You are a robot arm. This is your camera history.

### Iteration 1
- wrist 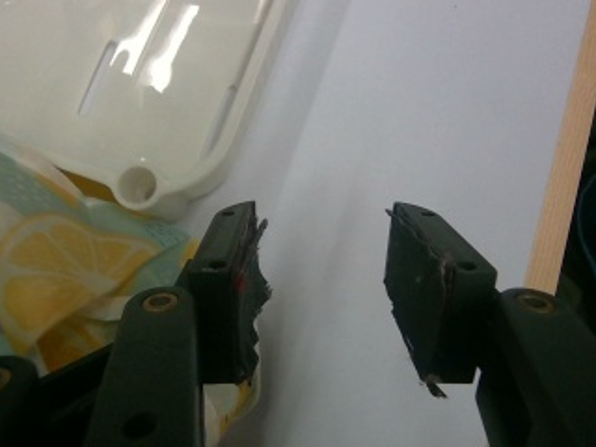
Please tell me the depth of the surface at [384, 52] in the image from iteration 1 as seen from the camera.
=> The camera is 179 mm from the surface at [384, 52] in the image from iteration 1.
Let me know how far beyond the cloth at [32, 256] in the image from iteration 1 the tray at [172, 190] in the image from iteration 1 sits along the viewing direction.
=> Around 30 mm deeper.

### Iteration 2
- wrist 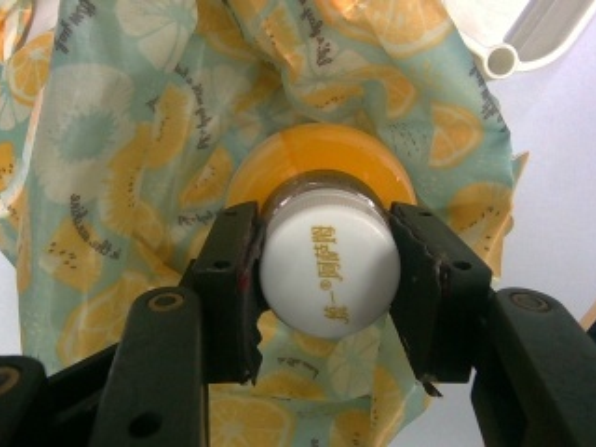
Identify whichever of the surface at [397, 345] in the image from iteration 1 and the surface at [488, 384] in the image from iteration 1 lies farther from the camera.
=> That's the surface at [397, 345] in the image from iteration 1.
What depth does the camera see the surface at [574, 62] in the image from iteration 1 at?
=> Its depth is about 182 mm.
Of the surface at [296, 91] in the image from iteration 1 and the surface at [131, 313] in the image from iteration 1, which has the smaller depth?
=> the surface at [131, 313] in the image from iteration 1
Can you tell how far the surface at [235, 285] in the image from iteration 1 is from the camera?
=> Maybe 79 mm.
